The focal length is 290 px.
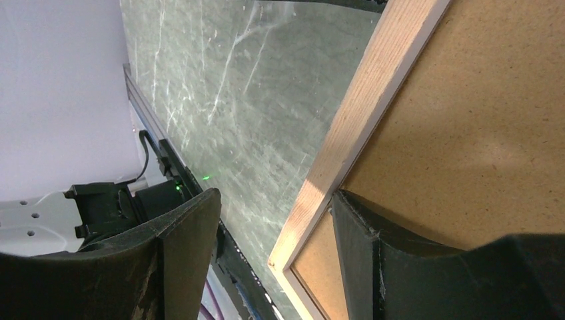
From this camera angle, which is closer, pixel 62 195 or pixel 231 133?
pixel 231 133

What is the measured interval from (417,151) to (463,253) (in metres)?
0.076

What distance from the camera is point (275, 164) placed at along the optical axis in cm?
21.5

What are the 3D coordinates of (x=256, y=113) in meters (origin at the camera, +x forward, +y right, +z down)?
(0.216, -0.024, -0.034)

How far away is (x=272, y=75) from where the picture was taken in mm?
187

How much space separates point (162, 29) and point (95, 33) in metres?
0.232

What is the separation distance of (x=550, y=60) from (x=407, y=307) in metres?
0.072

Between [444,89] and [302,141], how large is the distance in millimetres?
97

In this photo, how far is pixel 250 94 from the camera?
21.5cm

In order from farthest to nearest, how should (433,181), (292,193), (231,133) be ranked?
(231,133) → (292,193) → (433,181)

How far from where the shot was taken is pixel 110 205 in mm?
336

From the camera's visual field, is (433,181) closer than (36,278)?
No

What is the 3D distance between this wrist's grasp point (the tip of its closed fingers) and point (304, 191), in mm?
19

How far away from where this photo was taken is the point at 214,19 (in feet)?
0.737

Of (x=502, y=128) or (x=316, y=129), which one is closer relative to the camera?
(x=502, y=128)

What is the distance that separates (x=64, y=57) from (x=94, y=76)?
54 millimetres

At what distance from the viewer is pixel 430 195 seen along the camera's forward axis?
0.363 feet

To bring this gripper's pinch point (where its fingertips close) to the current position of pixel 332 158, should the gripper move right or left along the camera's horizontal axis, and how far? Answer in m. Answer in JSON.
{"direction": "right", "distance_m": 0.027}

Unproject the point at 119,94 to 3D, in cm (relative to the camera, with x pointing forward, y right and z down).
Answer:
(56.2, -32.9, -12.6)

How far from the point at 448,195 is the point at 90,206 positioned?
13.99 inches

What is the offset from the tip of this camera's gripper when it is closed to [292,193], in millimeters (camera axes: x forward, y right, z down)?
(59, 9, 6)

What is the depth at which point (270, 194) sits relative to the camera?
0.770 ft

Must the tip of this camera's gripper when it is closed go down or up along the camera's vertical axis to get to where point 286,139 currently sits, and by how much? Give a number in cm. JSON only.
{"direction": "up", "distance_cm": 3.2}

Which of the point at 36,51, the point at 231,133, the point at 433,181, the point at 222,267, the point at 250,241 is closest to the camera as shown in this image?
the point at 433,181

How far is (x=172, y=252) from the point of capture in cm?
8.9

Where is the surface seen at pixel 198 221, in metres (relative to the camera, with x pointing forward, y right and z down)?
(0.113, -0.035, 0.024)

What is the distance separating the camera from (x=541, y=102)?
7.7cm
